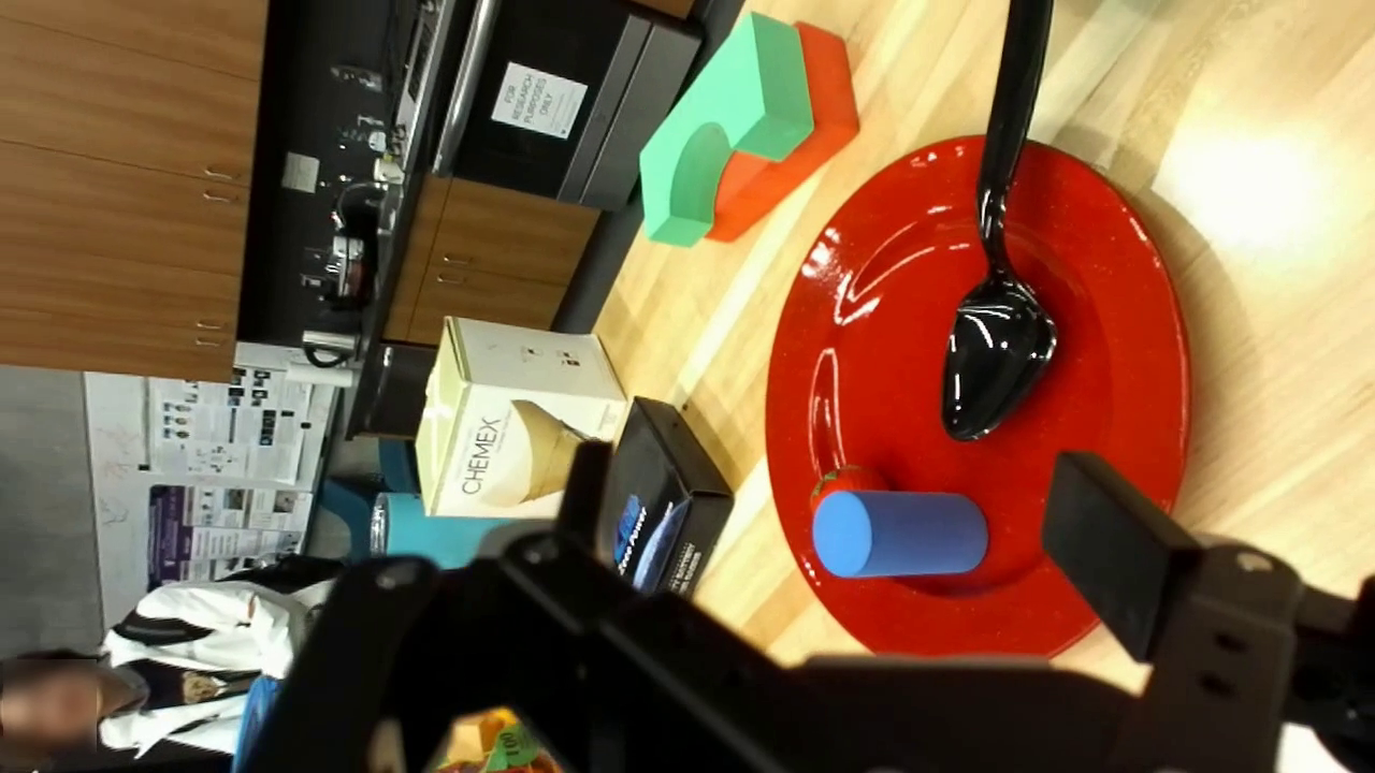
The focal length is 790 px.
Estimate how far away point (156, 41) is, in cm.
250.5
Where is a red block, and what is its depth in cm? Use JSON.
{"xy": [761, 180], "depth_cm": 52.1}
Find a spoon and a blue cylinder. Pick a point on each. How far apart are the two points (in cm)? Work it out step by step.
Spoon: pixel (1000, 352), depth ≈ 35.2 cm
Blue cylinder: pixel (885, 533), depth ≈ 35.3 cm
Difference across the image ≈ 9.6 cm
Depth difference = 35.3 - 35.2 = 0.1 cm
Straight-line distance = √(difference across the image² + depth difference²) = √(9.6² + 0.1²) = 9.6 cm
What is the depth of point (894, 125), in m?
0.459
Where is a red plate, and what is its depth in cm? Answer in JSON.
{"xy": [889, 272], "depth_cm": 43.7}
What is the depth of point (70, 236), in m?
2.886
